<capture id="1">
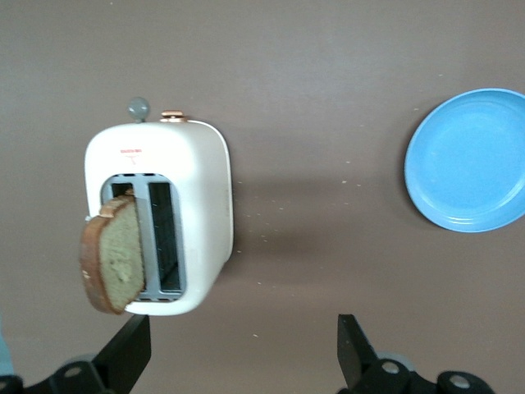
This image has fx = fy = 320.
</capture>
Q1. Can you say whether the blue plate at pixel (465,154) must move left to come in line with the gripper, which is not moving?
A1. yep

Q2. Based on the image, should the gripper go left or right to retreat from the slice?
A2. right

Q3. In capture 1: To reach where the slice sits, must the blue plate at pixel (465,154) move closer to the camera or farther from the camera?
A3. closer

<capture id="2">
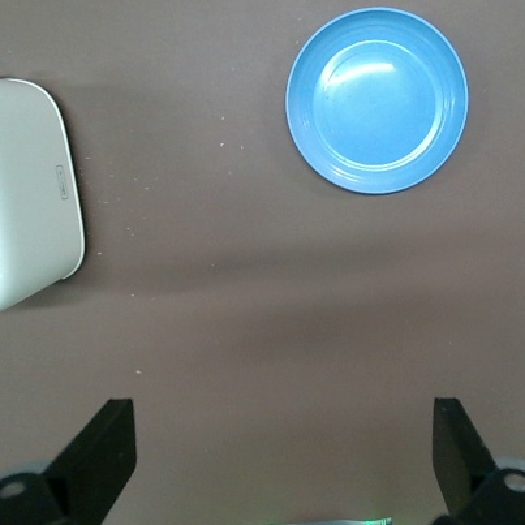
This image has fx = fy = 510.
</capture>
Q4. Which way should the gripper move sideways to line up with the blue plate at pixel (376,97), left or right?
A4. right

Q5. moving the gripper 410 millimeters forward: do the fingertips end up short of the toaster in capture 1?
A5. nope

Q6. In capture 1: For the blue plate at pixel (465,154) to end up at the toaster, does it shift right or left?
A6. left

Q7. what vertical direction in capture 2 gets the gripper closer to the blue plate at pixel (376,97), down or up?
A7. up

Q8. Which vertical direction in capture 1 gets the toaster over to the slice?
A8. down

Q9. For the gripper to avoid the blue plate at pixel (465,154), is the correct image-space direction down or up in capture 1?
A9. down

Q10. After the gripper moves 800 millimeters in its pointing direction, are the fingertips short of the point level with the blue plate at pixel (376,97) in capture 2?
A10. nope

